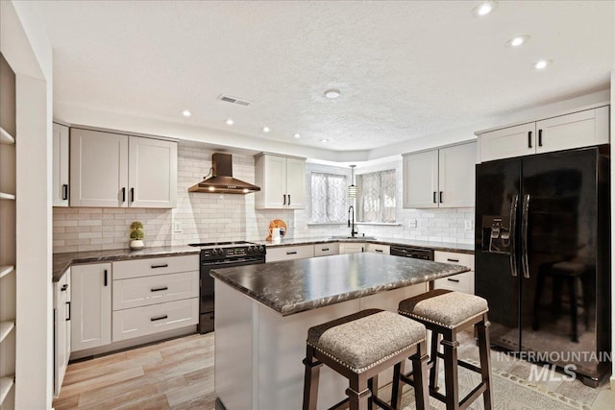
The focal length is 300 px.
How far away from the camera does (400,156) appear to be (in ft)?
15.6

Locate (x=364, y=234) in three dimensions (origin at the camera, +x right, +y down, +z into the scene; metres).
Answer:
(1.05, 0.55, 5.57)

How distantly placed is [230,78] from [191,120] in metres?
1.28

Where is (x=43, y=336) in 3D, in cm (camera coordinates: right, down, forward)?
(-149, 74, 171)

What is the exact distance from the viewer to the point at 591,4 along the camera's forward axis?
159 centimetres

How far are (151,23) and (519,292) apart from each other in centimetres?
341

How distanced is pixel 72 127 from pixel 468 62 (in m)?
3.57

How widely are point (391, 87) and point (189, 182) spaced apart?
9.08ft

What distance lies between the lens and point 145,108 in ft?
10.3

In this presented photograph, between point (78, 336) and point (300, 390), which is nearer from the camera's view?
point (300, 390)

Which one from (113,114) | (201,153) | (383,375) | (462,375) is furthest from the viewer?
(201,153)

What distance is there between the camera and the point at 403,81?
2.50m

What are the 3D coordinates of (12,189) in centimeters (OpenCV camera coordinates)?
(-163, -8, 168)

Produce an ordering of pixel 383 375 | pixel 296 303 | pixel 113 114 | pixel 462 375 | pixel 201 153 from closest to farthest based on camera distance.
pixel 296 303 < pixel 383 375 < pixel 462 375 < pixel 113 114 < pixel 201 153

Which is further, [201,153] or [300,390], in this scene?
[201,153]

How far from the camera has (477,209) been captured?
2.97m

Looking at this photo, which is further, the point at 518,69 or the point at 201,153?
the point at 201,153

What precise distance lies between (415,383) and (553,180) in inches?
81.6

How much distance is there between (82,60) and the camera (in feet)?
7.09

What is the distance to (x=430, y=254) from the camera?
3658 mm

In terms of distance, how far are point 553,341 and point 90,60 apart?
4.15 meters

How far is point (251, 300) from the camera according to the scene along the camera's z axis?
63.5 inches

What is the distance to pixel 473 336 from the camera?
3.18 meters
